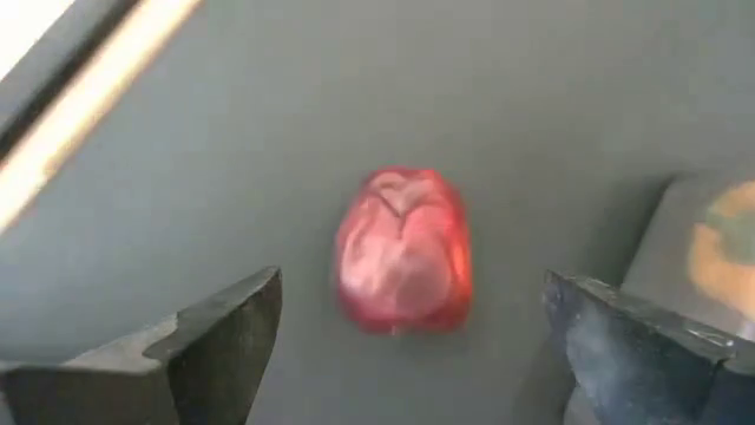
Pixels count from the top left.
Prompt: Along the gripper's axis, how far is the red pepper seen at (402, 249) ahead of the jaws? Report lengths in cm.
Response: 3.6 cm

